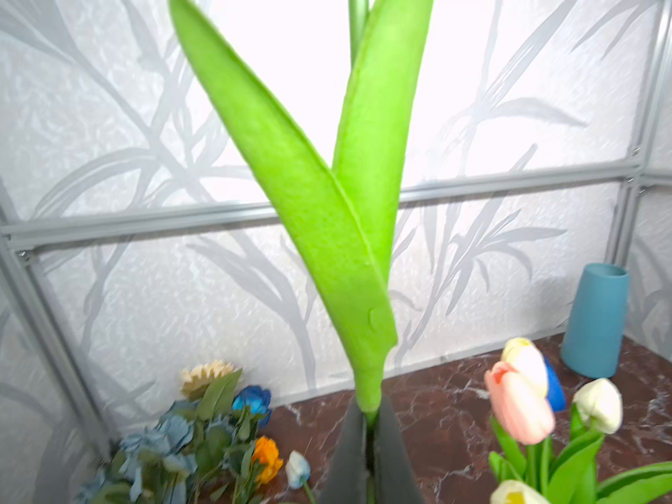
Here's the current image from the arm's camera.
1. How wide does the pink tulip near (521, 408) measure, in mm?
Approximately 33 mm
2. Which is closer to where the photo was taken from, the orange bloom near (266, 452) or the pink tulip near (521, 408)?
The pink tulip
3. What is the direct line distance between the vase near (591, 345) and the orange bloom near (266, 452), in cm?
Approximately 64.0 cm
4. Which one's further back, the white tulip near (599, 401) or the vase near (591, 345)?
The vase
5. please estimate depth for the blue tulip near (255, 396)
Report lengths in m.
Approximately 0.508 m
